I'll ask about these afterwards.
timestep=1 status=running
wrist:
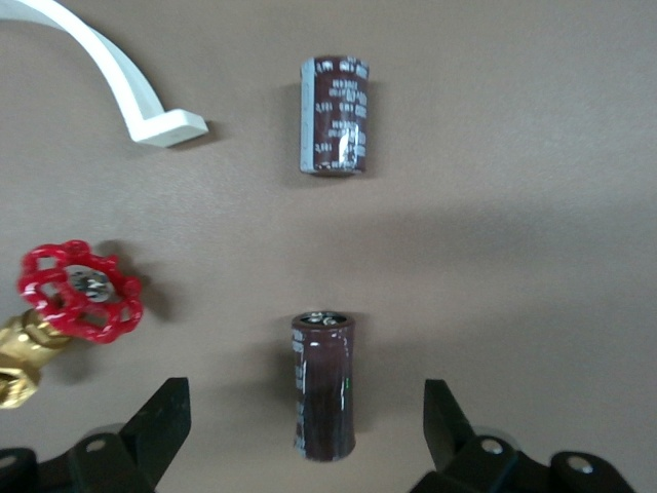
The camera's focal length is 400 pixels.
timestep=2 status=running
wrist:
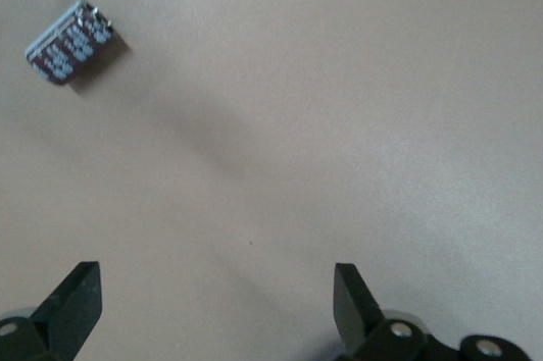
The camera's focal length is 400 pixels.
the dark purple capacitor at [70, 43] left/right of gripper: Left.
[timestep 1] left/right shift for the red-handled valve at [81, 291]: 9.1 centimeters left.
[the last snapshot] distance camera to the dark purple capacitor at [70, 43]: 22.3 centimeters.
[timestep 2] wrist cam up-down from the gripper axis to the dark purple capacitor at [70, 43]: 10.8 centimeters up.
